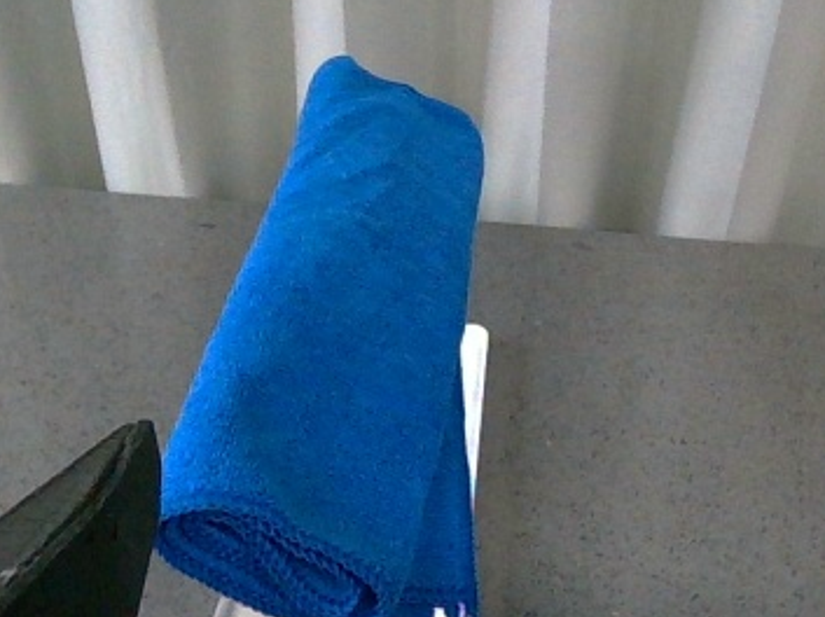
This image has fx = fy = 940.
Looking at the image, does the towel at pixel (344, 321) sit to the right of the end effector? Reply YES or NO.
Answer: NO
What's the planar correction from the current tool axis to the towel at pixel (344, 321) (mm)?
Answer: It's 45 mm left and 115 mm down in the gripper's frame.
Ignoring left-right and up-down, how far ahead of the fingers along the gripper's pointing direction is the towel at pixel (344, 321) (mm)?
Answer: About 202 mm, forward only.
